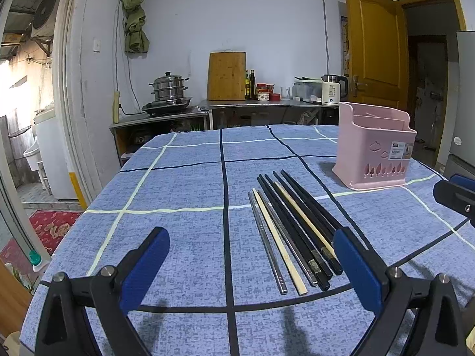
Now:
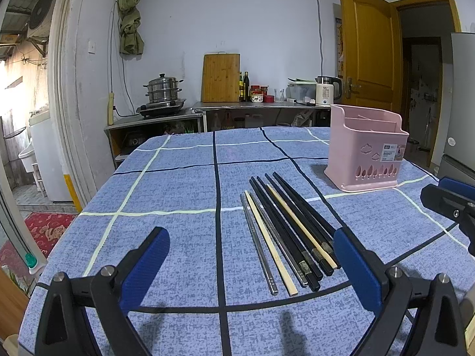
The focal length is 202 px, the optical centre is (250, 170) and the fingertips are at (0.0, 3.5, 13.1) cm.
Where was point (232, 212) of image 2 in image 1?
[240, 210]
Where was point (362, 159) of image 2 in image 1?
[371, 156]
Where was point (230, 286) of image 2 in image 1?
[238, 285]
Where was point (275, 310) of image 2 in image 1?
[284, 310]
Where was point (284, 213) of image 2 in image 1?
[293, 211]
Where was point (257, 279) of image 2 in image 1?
[266, 279]
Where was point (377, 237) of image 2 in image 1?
[387, 236]
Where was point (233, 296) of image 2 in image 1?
[242, 296]
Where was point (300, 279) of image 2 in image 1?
[309, 279]
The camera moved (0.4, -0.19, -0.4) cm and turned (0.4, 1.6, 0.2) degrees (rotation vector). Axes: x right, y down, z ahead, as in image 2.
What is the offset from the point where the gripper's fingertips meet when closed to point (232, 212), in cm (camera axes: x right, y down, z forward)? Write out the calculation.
Same point in image 1: (240, 210)
Lens distortion: small
With the camera's turn undone = (240, 210) rotated by (-0.4, -1.6, -0.2) degrees = (234, 212)
Disparity in x = 234 - 232 = 2 px, too small to triangulate
Depth by eye ~ 27.9 cm
Right of the camera = (x - centre x) * depth / focal length = (232 - 250) * 27.9 / 202 = -2.5 cm
Down from the camera = (y - centre y) * depth / focal length = (212 - 170) * 27.9 / 202 = 5.8 cm
Offset = (right, down, depth) - fingertips = (-2.5, 5.8, 27.9) - (0.0, 3.5, 13.1) = (-2.5, 2.3, 14.8) cm
Between the fingers? no
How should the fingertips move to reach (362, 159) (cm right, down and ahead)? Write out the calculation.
Same point in image 1: (371, 156)
Lens distortion: too large to triangulate
Depth by eye ~ 30.0 cm
Right of the camera ~ 18.8 cm
Down from the camera ~ -1.9 cm
Offset = (right, down, depth) - fingertips = (18.8, -1.9, 30.0) - (0.0, 3.5, 13.1) = (18.8, -5.4, 16.9) cm
Between the fingers? no
